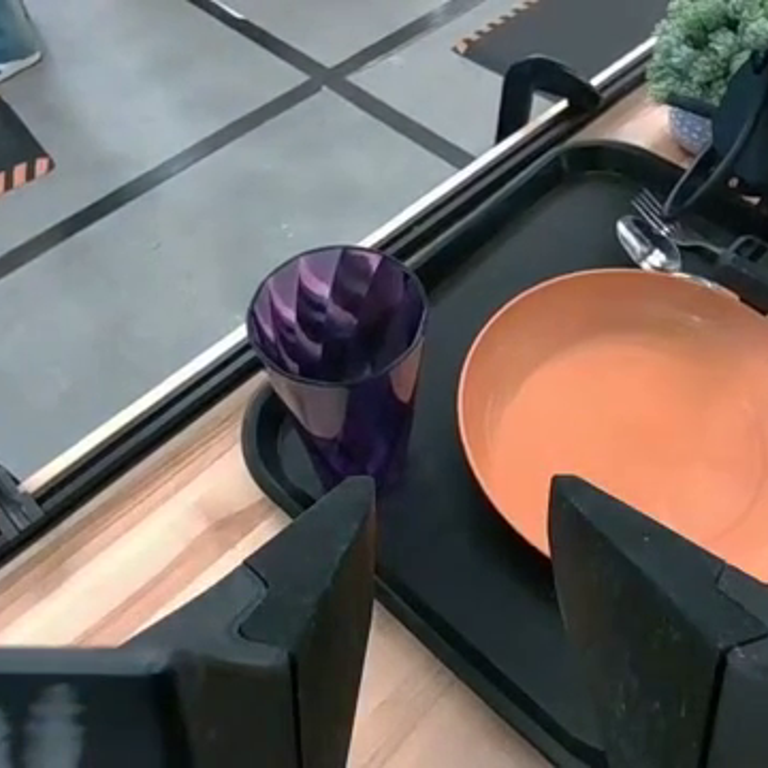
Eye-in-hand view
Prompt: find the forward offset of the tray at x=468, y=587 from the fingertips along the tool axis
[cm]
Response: 26.7 centimetres.

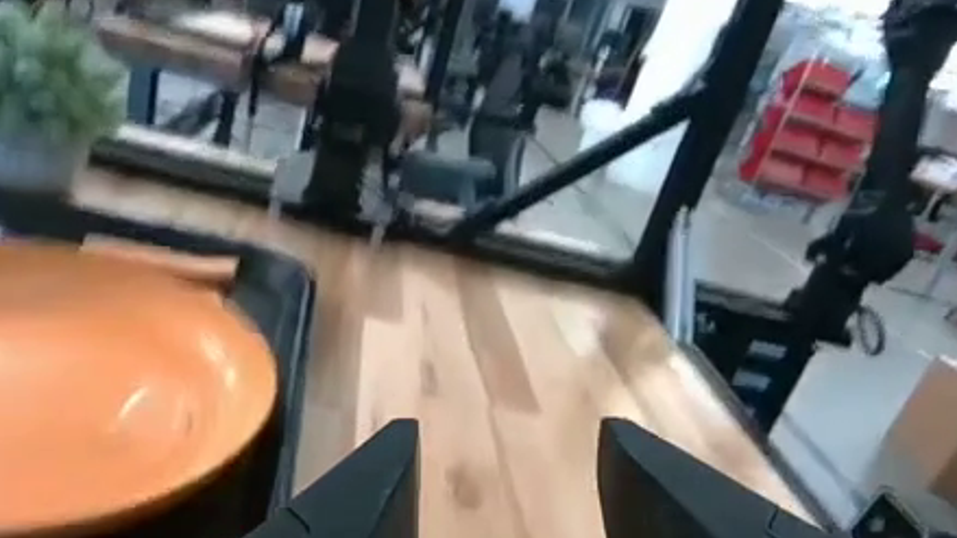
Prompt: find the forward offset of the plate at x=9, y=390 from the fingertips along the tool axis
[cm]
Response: 23.5 centimetres.

